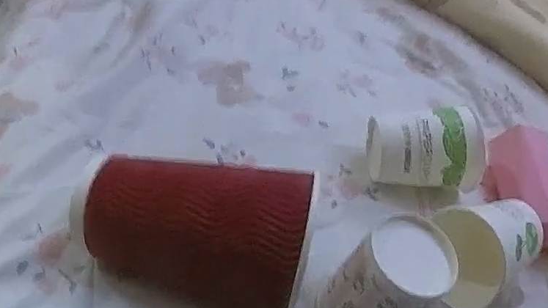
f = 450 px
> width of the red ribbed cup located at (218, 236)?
0.074 m.
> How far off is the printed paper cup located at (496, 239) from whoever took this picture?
0.244 m.
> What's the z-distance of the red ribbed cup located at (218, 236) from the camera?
0.221 m.
